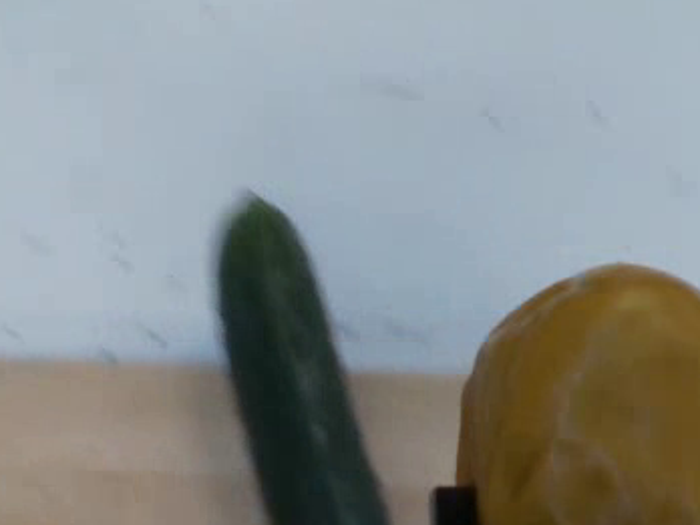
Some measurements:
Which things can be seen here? A cucumber, a rounded yellow-brown object, a small black piece, a pale surface and a light wooden surface.
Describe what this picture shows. A blurry close-up shows a dark green cucumber and a rounded yellow-brown object, with a pale streaked surface above a light wooden one.
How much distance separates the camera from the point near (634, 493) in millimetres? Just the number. 149
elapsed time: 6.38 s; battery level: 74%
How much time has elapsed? The elapsed time is 6.38 s.
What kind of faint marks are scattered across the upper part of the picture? Streaks
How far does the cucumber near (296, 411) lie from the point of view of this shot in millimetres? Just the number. 412
